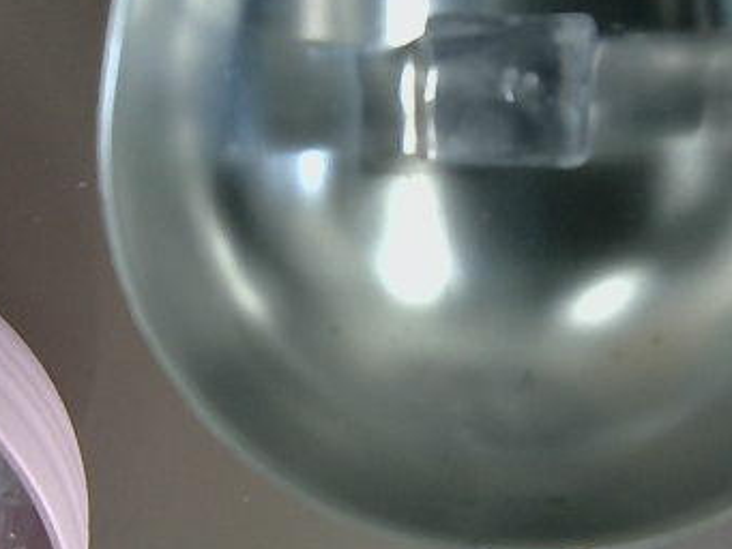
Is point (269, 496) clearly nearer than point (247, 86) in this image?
No

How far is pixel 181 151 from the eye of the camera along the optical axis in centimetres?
12.7

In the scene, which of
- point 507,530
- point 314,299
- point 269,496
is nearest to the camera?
point 507,530

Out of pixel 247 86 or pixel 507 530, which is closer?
pixel 507 530

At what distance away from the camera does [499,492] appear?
0.116m

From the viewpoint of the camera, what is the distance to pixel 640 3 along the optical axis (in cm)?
12.8

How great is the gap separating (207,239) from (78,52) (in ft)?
0.686

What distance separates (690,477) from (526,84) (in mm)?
53

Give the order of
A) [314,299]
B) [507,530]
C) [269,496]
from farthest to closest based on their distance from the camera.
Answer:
[269,496] → [314,299] → [507,530]

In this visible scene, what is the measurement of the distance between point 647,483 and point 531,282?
0.029 m

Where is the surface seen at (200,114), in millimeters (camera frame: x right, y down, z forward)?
(-21, -21, 131)

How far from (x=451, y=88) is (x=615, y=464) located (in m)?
0.050

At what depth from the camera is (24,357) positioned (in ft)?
0.983

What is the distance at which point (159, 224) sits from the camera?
0.400 feet

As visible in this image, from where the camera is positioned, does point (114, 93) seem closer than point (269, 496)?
Yes

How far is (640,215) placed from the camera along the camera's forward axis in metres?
0.128

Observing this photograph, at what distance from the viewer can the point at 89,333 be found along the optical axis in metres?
0.348

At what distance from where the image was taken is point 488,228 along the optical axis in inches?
4.98

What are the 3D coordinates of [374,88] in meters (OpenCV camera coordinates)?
(0.001, -0.023, 0.127)

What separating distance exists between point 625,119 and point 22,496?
0.260 meters

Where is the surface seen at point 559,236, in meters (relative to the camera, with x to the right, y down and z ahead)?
(0.025, -0.005, 0.127)

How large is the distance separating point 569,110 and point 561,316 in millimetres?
26

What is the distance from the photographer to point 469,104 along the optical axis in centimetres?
12.3
